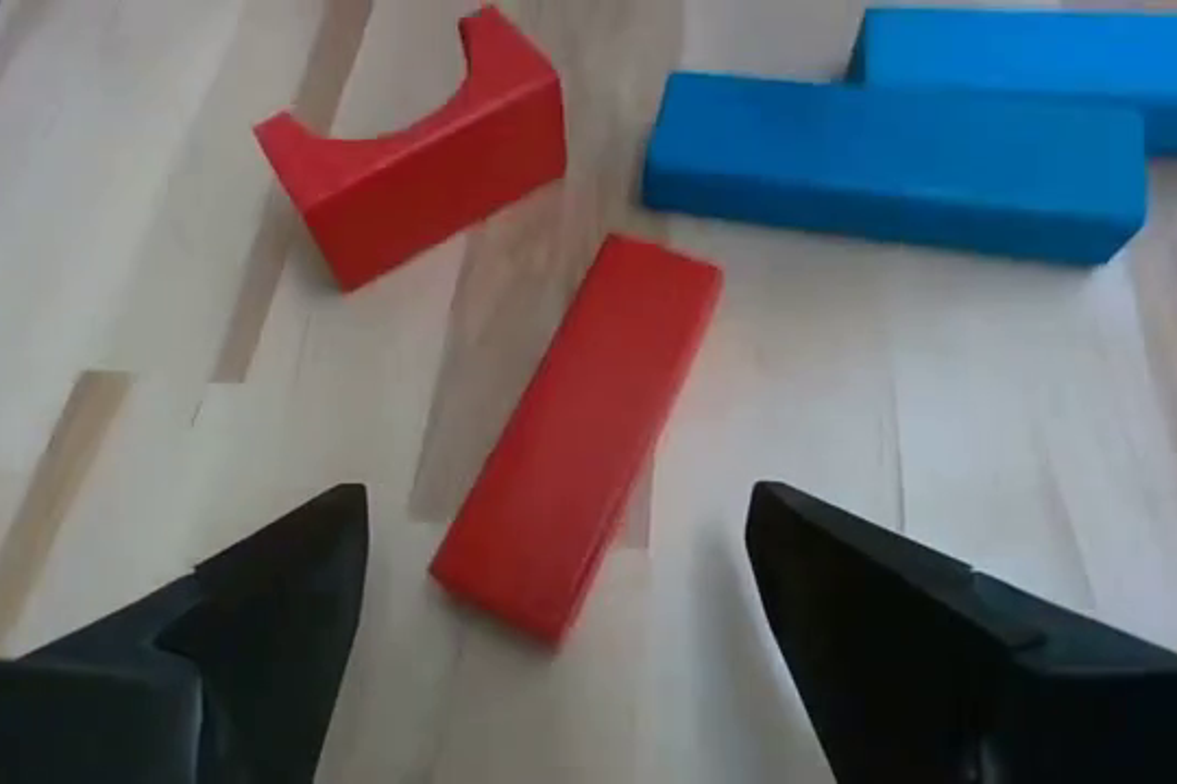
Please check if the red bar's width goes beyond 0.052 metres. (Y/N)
N.
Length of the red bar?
0.076 metres.
